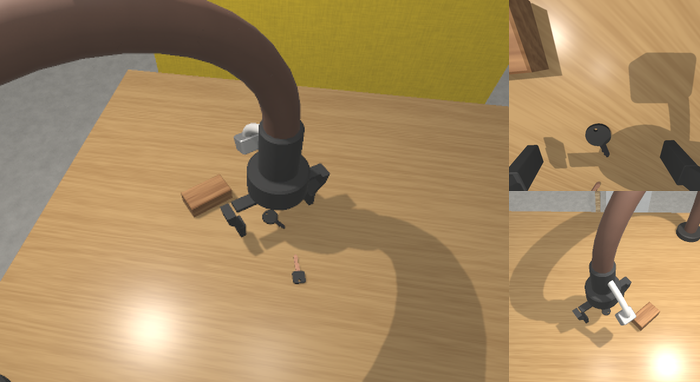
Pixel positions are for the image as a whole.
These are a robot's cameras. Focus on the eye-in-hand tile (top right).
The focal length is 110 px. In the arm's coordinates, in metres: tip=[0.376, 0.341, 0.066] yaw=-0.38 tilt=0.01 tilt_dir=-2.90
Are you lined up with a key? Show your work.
Key: pixel (599, 136)
Going straight down, the gripper lands at: (602, 142)
Offset right in the picture ~ -0.003 m
Offset up in the picture ~ 0.007 m
Picture right, in the arm's axes = (cos(yaw), sin(yaw)) = (cos(-0.38), sin(-0.38)) = (0.929, -0.371)
Picture up, in the arm's axes = (-sin(yaw), cos(yaw)) = (0.371, 0.929)
Move = offset right * picture right + offset up * picture up = -0.003 * (0.929, -0.371) + 0.007 * (0.371, 0.929) = (0.000, 0.008) m
Target = tip + move = (0.376, 0.341) + (0.000, 0.008) = (0.376, 0.349) m
Length of the move = sqrt(0.000**2 + 0.008**2) = 0.008 m
Lined up (within 0.02 m)? 0.008 < 0.02, so yes
